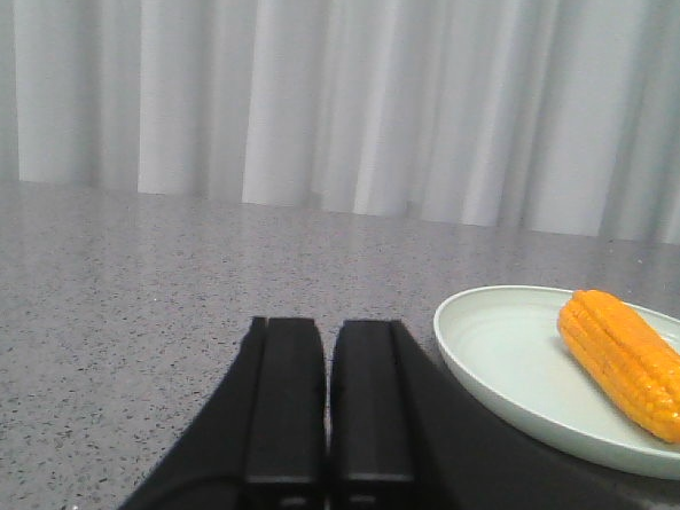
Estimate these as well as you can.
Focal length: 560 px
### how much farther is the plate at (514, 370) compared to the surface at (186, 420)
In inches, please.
2.9 in.

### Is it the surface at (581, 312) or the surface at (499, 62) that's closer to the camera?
The surface at (581, 312).

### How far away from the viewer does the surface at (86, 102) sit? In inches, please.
27.6 in.

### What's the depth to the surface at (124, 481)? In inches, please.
9.5 in.

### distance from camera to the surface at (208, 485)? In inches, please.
2.7 in.

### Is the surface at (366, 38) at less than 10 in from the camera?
No.

